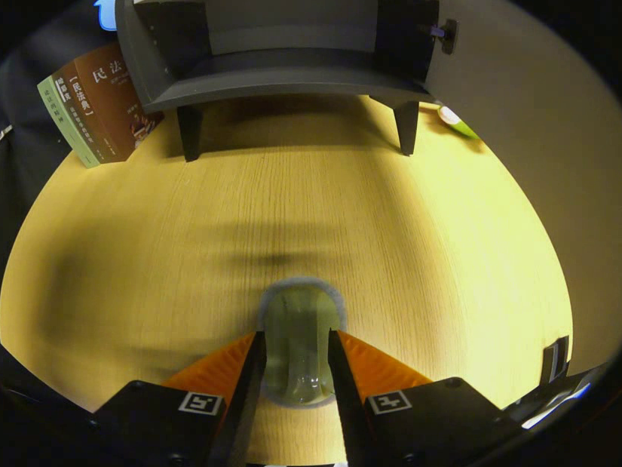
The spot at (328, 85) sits 9 inches from the camera.
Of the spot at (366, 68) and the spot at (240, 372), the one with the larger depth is the spot at (366, 68).
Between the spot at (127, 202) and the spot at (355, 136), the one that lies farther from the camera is the spot at (355, 136).
